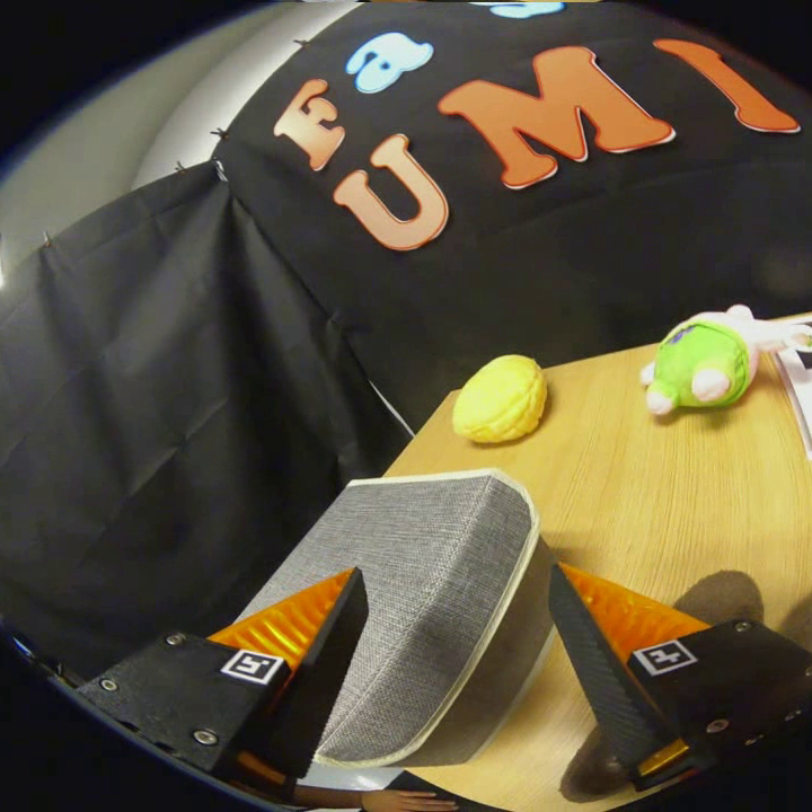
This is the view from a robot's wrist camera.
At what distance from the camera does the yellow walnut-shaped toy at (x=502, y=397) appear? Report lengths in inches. 22.2 in.
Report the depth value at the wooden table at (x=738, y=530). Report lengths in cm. 25.0 cm.
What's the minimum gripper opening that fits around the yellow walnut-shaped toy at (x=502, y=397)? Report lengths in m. 0.148 m.
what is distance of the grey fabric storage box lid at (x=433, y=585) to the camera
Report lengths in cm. 19.4 cm.
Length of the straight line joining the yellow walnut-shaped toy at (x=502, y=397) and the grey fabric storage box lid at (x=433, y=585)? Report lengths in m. 0.408 m.
